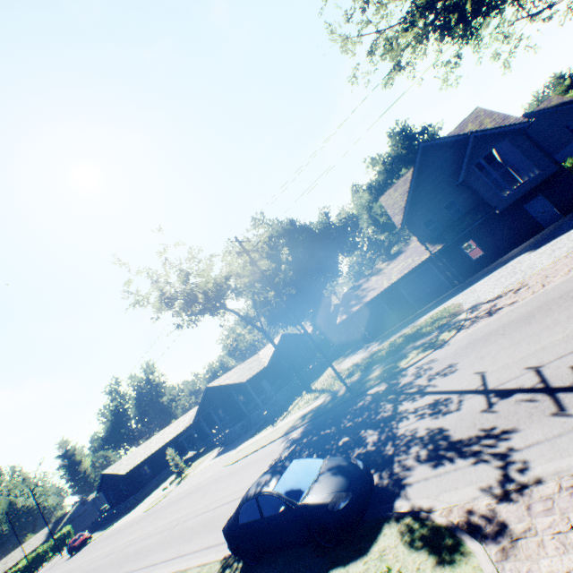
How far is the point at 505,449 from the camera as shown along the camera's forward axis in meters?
5.76

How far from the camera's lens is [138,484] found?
4309 cm

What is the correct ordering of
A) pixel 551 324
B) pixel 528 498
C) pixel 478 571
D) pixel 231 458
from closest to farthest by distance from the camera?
pixel 478 571 → pixel 528 498 → pixel 551 324 → pixel 231 458

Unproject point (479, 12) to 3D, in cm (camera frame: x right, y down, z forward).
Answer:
(999, -1416, 1484)

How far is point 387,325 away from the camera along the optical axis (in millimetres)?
27922

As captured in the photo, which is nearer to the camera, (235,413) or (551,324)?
(551,324)

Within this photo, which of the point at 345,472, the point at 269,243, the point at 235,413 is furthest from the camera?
the point at 269,243

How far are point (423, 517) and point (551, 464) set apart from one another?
2445 mm

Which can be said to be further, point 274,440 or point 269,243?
point 269,243

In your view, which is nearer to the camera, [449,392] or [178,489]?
[449,392]

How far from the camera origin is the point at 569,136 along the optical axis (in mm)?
41500

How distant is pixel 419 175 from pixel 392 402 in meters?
20.4

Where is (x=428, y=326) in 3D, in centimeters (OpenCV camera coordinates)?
(913, 256, 1844)

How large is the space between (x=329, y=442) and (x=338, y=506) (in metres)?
6.23

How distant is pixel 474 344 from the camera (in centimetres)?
1131

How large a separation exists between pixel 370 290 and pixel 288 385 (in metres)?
16.0

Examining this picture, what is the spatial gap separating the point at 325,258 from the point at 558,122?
40.8 meters

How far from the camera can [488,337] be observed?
10992 millimetres

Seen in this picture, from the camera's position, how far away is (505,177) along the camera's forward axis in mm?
29500

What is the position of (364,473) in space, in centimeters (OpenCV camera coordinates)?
(197, 471, 722)

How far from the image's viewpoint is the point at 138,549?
18.1m

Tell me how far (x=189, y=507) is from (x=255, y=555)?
14.4 metres

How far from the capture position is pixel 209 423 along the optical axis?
43.1m
